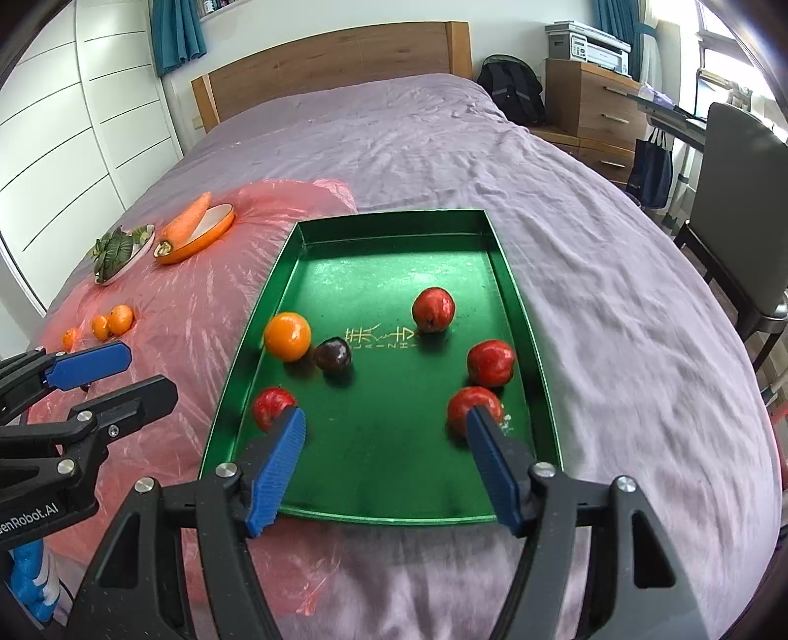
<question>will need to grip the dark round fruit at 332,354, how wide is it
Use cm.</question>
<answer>It measures about 2.8 cm.</answer>
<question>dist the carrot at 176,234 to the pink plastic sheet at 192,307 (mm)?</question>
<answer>~224 mm</answer>
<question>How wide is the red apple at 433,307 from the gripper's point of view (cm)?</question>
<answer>Probably around 3.3 cm.</answer>
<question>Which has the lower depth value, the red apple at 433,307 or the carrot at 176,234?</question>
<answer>It looks like the red apple is nearer.</answer>
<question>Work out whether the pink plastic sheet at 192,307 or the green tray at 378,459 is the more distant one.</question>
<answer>The pink plastic sheet, by depth.</answer>
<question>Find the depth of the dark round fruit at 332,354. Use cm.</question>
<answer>It's roughly 21.6 cm from the lens.</answer>
